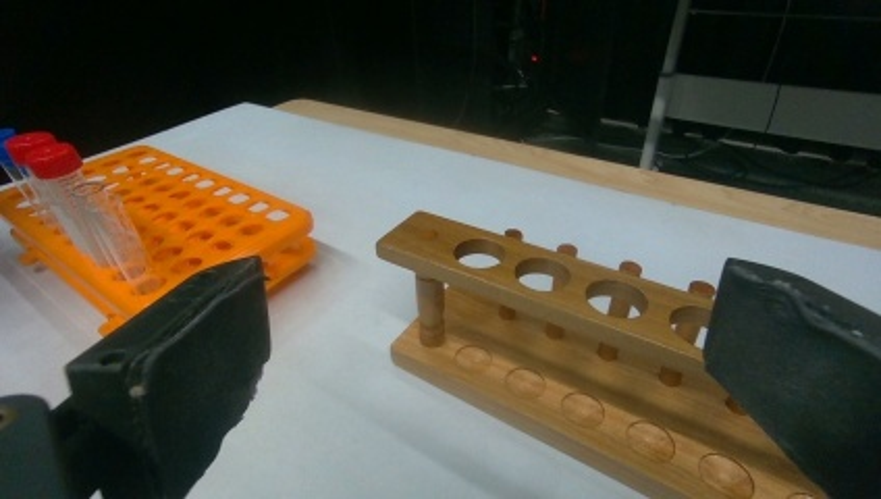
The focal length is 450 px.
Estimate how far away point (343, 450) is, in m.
0.217
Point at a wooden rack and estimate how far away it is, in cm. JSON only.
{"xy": [499, 281], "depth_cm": 18.2}
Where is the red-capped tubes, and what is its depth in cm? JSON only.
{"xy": [50, 169], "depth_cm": 22.5}
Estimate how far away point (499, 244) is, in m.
0.203
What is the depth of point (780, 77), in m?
1.582
